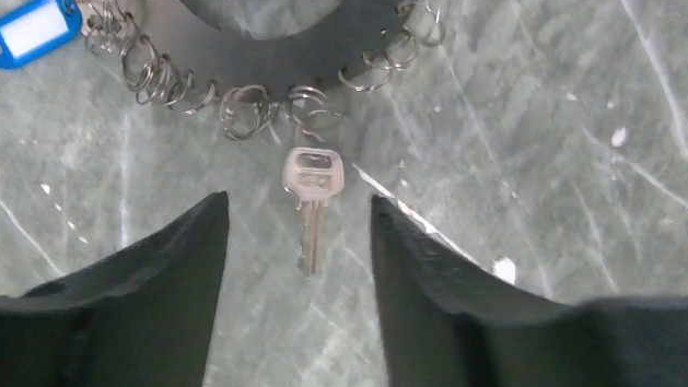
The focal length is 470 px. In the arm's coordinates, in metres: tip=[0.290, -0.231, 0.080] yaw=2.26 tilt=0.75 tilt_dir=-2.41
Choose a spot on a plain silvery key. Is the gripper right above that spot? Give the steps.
Plain silvery key: at (314, 172)
Where the gripper would land: (309, 170)
Error right in the picture ≈ 0.002 m
Error up in the picture ≈ -0.001 m
Picture right, in the arm's axes = (cos(yaw), sin(yaw)) = (cos(2.26), sin(2.26)) = (-0.636, 0.772)
Picture up, in the arm's axes = (-sin(yaw), cos(yaw)) = (-0.772, -0.636)
Move = error right × picture right + error up × picture up = 0.002 × (-0.636, 0.772) + (-0.001) × (-0.772, -0.636) = (-0.001, 0.002) m
Target = tip + move = (0.290, -0.231) + (-0.001, 0.002) = (0.289, -0.229) m
Length of the move = √((-0.001)² + 0.002²) = 0.002 m
Lined up (within 0.02 m)? 0.002 < 0.02, so yes
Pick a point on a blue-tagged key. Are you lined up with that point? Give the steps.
Blue-tagged key: at (41, 25)
Where the gripper would land: (309, 170)
Error right in the picture ≈ -0.117 m
Error up in the picture ≈ 0.061 m
Picture right, in the arm's axes = (cos(yaw), sin(yaw)) = (cos(2.26), sin(2.26)) = (-0.636, 0.772)
Picture up, in the arm's axes = (-sin(yaw), cos(yaw)) = (-0.772, -0.636)
Move = error right × picture right + error up × picture up = -0.117 × (-0.636, 0.772) + 0.061 × (-0.772, -0.636) = (0.027, -0.129) m
Target = tip + move = (0.290, -0.231) + (0.027, -0.129) = (0.317, -0.360) m
Length of the move = √(0.027² + (-0.129)²) = 0.132 m
Lined up (within 0.02 m)? 0.132 ≥ 0.02, so no
